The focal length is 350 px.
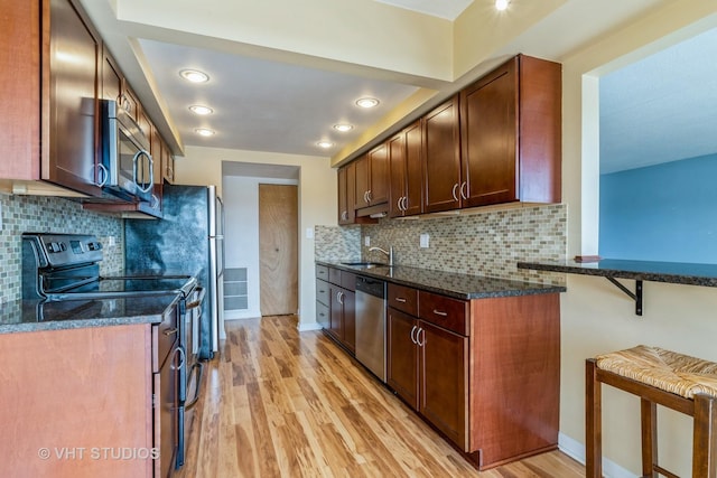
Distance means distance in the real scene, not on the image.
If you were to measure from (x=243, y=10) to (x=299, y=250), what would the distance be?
3030 millimetres

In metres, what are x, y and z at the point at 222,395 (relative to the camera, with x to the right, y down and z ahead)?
(-0.99, 1.14, 2.54)

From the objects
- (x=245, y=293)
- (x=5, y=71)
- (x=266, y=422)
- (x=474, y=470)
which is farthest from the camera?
(x=245, y=293)

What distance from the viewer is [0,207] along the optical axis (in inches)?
56.1

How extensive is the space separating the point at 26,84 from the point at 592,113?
2.34 m

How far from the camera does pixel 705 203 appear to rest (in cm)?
430

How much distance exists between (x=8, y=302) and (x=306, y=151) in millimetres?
3161

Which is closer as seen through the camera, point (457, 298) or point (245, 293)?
point (457, 298)

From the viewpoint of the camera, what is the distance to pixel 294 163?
4.34m

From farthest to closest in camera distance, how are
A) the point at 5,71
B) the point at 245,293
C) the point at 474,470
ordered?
the point at 245,293 > the point at 474,470 > the point at 5,71

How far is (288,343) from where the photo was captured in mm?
3828

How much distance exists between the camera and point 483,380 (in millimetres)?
1744

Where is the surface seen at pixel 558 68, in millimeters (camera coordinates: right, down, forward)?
(1063, -905, 1860)

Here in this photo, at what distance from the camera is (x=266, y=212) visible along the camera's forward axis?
514cm

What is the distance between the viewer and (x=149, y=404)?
125cm

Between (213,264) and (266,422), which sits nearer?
(266,422)

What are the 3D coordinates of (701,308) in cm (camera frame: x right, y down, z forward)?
(133, 27, 135)

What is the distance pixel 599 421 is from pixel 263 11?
227 centimetres

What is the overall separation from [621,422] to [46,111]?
2.61 metres

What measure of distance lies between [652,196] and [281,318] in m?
5.46

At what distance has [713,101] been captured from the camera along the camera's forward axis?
8.04 ft

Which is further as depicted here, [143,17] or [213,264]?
[213,264]

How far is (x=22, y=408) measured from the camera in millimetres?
1135
